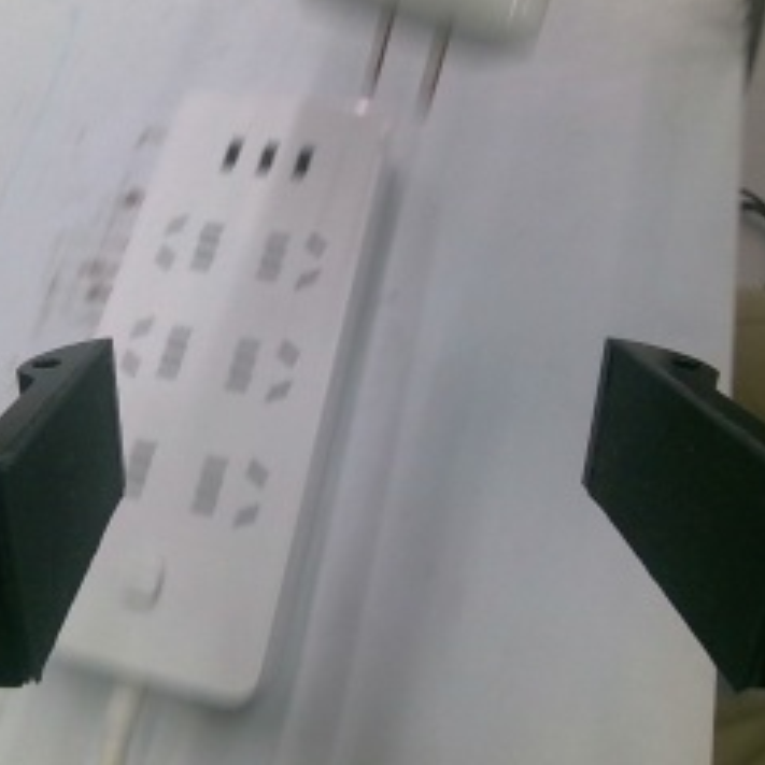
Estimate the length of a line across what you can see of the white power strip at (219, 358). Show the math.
Actual size: about 20.9 cm
Edge pixels: (144, 680), (279, 105)
Size in the image = sqrt((279 - 144)^2 + (680 - 105)^2) = 591 px
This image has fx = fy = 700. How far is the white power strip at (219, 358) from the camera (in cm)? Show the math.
Distance = focal length * actual size / size in the image = 700 * 20.9 / 591 = 24.8 cm
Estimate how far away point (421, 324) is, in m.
0.264
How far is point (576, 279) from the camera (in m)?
0.262
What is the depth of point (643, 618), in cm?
21.9
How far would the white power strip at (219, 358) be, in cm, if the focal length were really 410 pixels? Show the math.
Distance = focal length * actual size / size in the image = 410 * 20.9 / 591 = 14.5 cm
